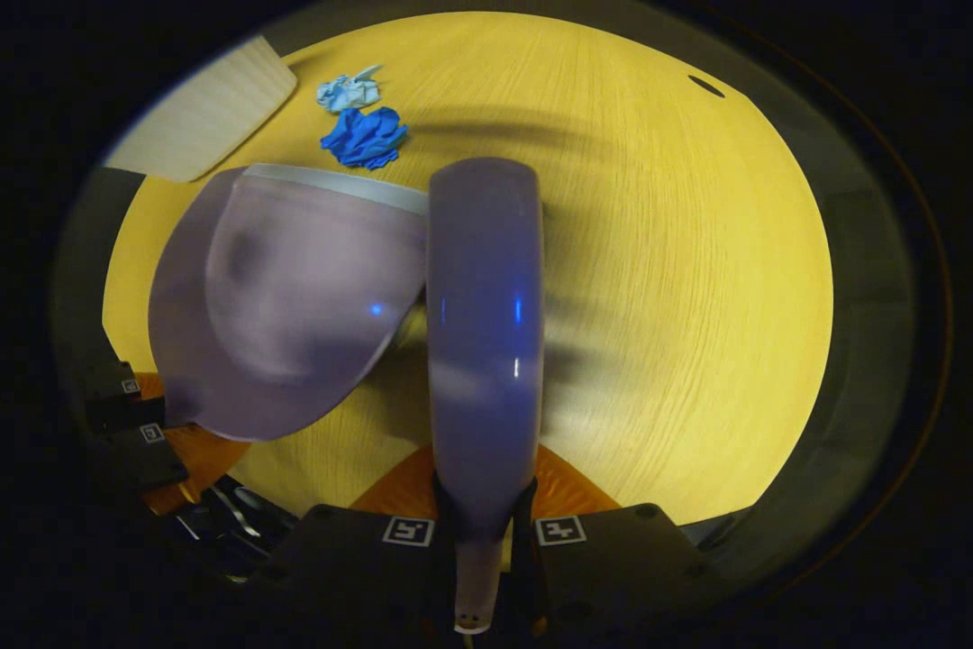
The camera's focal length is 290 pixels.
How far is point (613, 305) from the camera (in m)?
0.12
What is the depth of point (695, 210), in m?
0.11
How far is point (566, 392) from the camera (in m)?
0.13
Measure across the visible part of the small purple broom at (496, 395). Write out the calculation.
True size: about 3.4 cm
Edge pixels: (430, 395), (541, 395)
Size in pixels = 541 - 430 = 111 px
